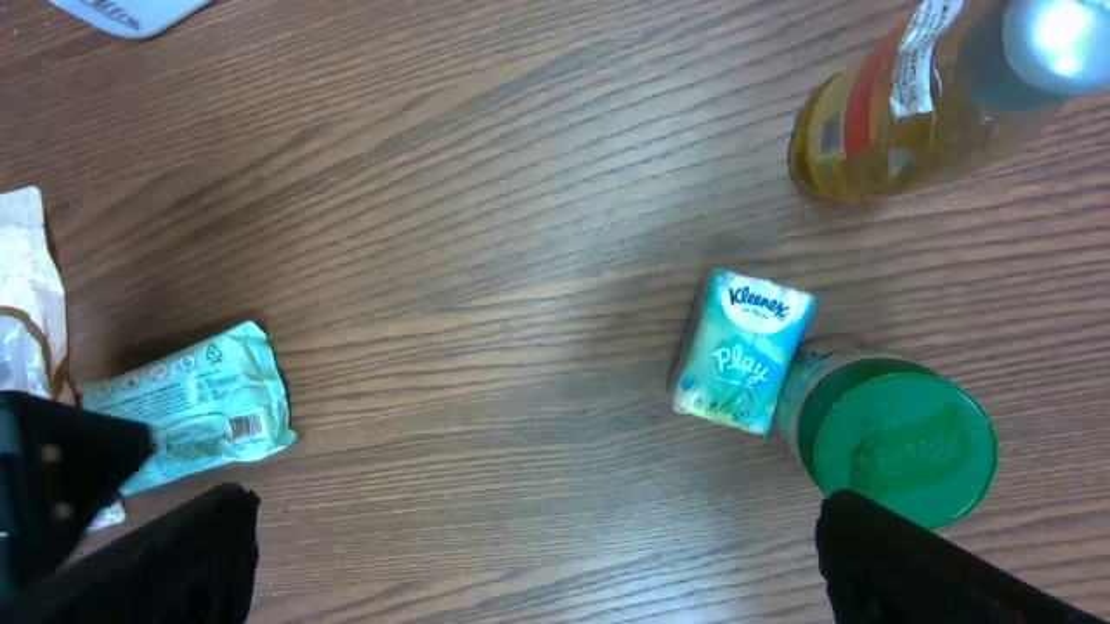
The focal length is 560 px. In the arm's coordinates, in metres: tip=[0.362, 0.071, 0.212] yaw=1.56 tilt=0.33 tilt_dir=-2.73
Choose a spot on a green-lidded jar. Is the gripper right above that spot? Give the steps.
Green-lidded jar: at (888, 432)
Going straight down, the gripper lands at: (608, 324)
Error right in the image ≈ 0.111 m
Error up in the image ≈ -0.027 m
Image right, in the arm's axes = (cos(yaw), sin(yaw)) = (cos(1.56), sin(1.56)) = (0.011, 1.000)
Image up, in the arm's axes = (-sin(yaw), cos(yaw)) = (-1.000, 0.011)
Move = error right * image right + error up * image up = 0.111 * (0.011, 1.000) + (-0.027) * (-1.000, 0.011) = (0.028, 0.111) m
Target = tip + move = (0.362, 0.071) + (0.028, 0.111) = (0.390, 0.182) m
Distance to move = sqrt(0.028^2 + 0.111^2) = 0.114 m
Lined up (within 0.02 m)? 0.114 >= 0.02, so no
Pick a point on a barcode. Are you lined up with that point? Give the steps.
Barcode: at (835, 123)
Going straight down, the gripper lands at: (608, 324)
Error right in the image ≈ 0.090 m
Error up in the image ≈ 0.092 m
Image right, in the arm's axes = (cos(yaw), sin(yaw)) = (cos(1.56), sin(1.56)) = (0.011, 1.000)
Image up, in the arm's axes = (-sin(yaw), cos(yaw)) = (-1.000, 0.011)
Move = error right * image right + error up * image up = 0.090 * (0.011, 1.000) + 0.092 * (-1.000, 0.011) = (-0.091, 0.091) m
Target = tip + move = (0.362, 0.071) + (-0.091, 0.091) = (0.271, 0.162) m
Distance to move = sqrt((-0.091)^2 + 0.091^2) = 0.129 m
Lined up (within 0.02 m)? 0.129 >= 0.02, so no
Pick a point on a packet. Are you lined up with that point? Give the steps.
Packet: at (205, 396)
Going straight down, the gripper lands at: (608, 324)
Error right in the image ≈ -0.240 m
Error up in the image ≈ -0.048 m
Image right, in the arm's axes = (cos(yaw), sin(yaw)) = (cos(1.56), sin(1.56)) = (0.011, 1.000)
Image up, in the arm's axes = (-sin(yaw), cos(yaw)) = (-1.000, 0.011)
Move = error right * image right + error up * image up = -0.240 * (0.011, 1.000) + (-0.048) * (-1.000, 0.011) = (0.045, -0.241) m
Target = tip + move = (0.362, 0.071) + (0.045, -0.241) = (0.407, -0.170) m
Distance to move = sqrt(0.045^2 + (-0.241)^2) = 0.245 m
Lined up (within 0.02 m)? 0.245 >= 0.02, so no
